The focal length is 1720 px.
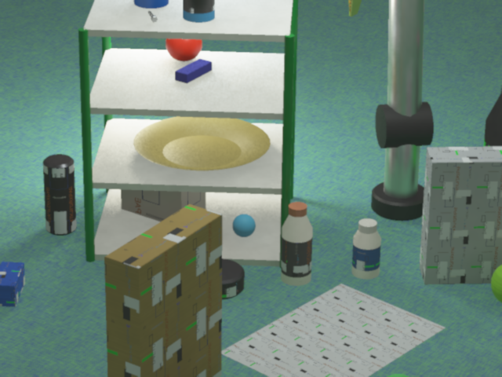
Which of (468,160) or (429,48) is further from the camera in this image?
(429,48)

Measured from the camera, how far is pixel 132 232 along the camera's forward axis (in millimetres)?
2949

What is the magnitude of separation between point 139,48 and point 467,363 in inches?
56.30

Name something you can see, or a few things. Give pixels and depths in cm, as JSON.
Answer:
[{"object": "plate", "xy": [201, 143], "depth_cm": 295.6}, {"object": "ball", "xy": [244, 225], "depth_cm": 291.4}]

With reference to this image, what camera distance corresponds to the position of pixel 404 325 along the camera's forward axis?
2697 mm

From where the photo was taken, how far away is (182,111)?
2.756 m

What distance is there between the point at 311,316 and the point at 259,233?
0.905ft

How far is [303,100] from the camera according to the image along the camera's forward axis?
351.7 centimetres

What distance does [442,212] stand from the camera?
9.061 ft

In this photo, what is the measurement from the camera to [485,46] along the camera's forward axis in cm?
381.1

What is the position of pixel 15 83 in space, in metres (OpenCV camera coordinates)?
(-0.492, -0.219, 3.582)

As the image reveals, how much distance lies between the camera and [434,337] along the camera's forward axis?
266.5cm

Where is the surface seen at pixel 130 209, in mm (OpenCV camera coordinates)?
(-212, 37, 3017)

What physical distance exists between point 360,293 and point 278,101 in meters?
0.338

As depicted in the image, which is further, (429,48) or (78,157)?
(429,48)

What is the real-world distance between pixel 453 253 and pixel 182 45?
578 millimetres

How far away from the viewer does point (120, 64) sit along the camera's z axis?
9.618ft

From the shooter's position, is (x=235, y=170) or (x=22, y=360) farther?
(x=235, y=170)
